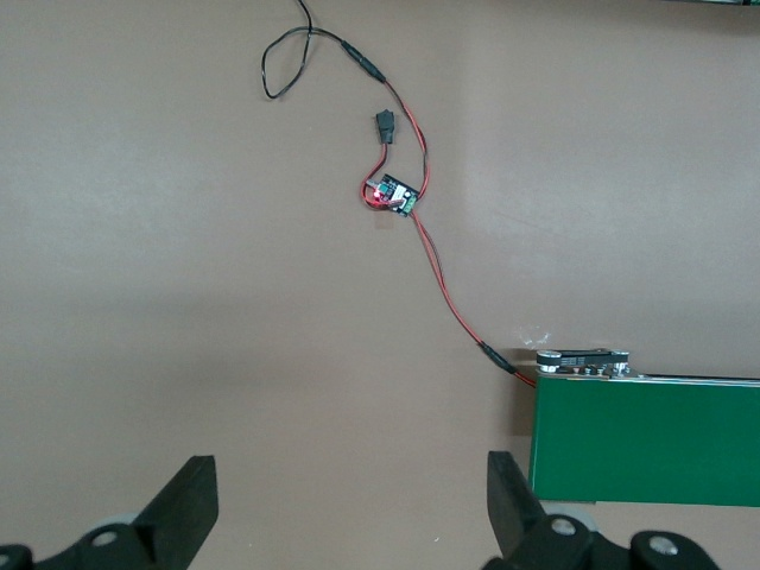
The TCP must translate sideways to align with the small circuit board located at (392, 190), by 0.020m right.
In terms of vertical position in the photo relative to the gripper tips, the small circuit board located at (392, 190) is further up.
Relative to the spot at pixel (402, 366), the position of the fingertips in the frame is lower.
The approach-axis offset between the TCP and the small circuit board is 0.412m.
